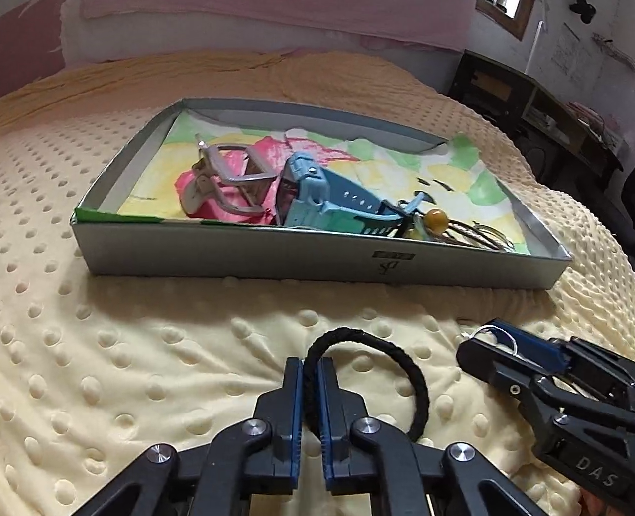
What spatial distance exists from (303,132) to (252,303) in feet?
0.825

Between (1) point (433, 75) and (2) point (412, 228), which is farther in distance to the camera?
(1) point (433, 75)

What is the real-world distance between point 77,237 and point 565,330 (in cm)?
32.2

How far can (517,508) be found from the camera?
0.040 meters

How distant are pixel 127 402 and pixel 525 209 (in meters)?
0.345

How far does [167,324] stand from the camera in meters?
0.121

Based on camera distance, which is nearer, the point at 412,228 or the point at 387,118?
the point at 412,228

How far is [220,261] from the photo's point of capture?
139mm

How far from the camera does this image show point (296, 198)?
0.489 feet

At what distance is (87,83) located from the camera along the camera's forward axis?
0.570m

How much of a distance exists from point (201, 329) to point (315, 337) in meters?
0.049

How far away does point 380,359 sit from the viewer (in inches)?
4.96

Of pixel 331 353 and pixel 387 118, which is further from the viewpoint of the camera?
pixel 387 118

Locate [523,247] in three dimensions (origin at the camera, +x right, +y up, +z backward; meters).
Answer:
(0.194, 0.015, -0.243)

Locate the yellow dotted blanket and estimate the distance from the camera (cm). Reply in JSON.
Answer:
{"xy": [64, 366], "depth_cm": 9.3}

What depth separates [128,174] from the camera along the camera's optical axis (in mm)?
184

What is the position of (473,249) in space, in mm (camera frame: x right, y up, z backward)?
(87, 6, -156)

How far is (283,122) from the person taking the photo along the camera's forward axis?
329mm

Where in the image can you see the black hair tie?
(393, 366)
